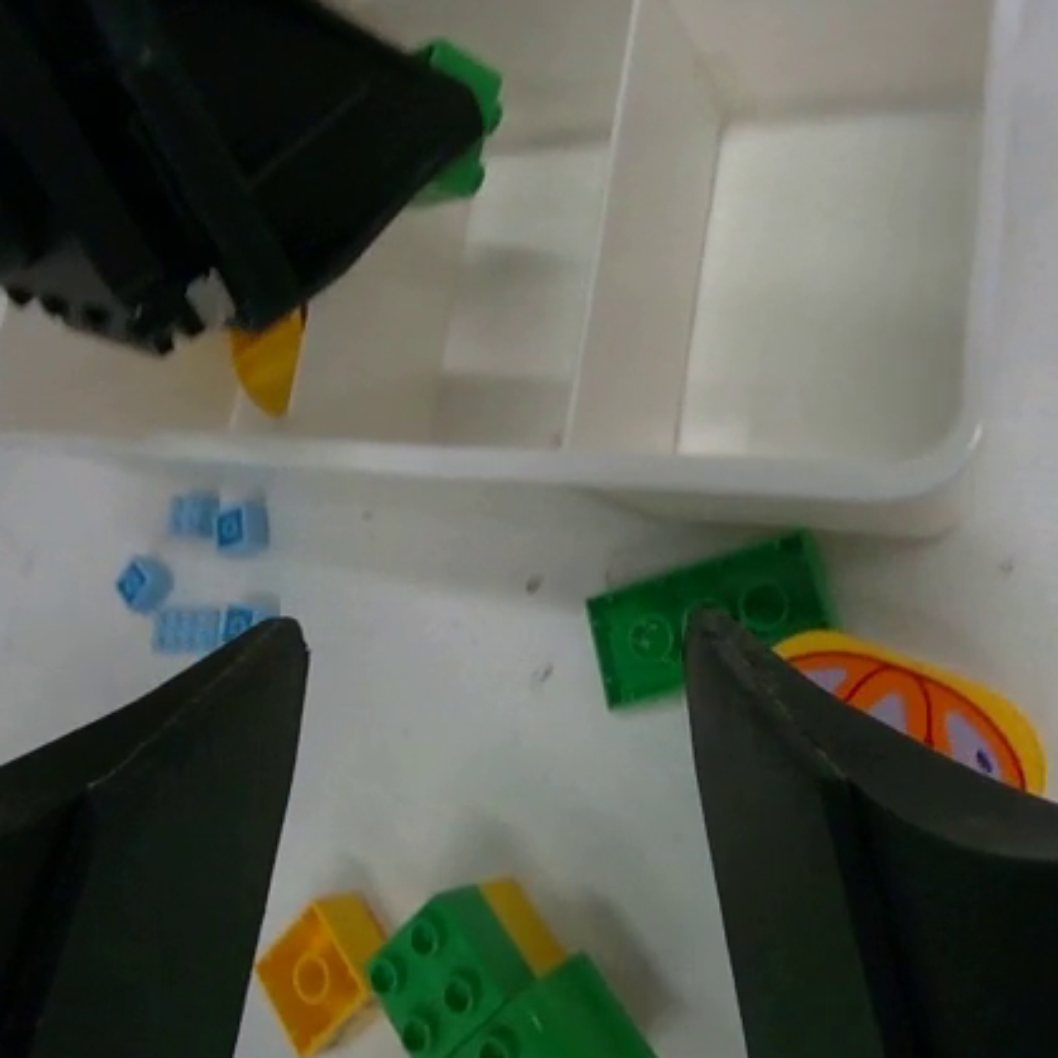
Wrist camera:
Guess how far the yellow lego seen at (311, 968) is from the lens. 29.0 centimeters
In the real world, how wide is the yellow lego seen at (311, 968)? 3.8 centimeters
